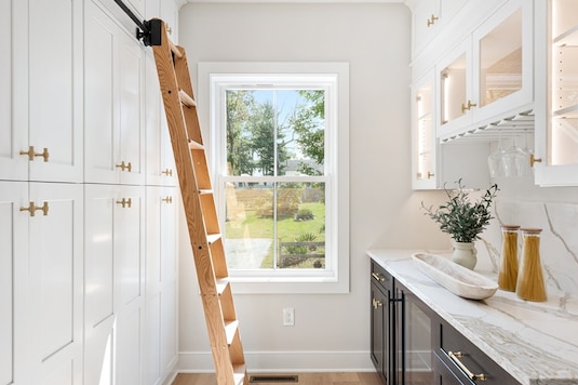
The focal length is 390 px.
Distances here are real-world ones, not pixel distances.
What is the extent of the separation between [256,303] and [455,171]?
1.66 metres

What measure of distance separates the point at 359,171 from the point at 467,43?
1.19 m

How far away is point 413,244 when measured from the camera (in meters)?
2.92

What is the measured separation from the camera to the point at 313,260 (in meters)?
3.05

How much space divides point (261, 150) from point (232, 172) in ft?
0.92

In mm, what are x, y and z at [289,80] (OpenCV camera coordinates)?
(1, -847, 3008)

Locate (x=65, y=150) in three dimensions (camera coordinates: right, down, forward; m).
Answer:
(-0.83, -0.15, 1.48)

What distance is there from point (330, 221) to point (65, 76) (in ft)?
6.69

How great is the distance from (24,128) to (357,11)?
7.91 ft

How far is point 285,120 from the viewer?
3.05 m

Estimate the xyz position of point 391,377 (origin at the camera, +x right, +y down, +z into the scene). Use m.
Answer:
(0.61, 1.10, 2.30)

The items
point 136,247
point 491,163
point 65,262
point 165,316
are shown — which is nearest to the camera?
point 65,262

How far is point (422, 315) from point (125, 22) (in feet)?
6.69

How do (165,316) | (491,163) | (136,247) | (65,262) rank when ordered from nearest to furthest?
(65,262)
(491,163)
(136,247)
(165,316)

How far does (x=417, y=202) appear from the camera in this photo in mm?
2925

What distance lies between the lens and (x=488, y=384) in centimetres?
113

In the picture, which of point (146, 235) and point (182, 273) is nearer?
point (146, 235)

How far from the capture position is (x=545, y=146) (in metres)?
1.38

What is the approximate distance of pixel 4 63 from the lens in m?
1.17

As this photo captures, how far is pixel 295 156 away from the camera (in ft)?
10.0

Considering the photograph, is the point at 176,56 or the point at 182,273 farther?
the point at 182,273

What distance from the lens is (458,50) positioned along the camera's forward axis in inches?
80.7
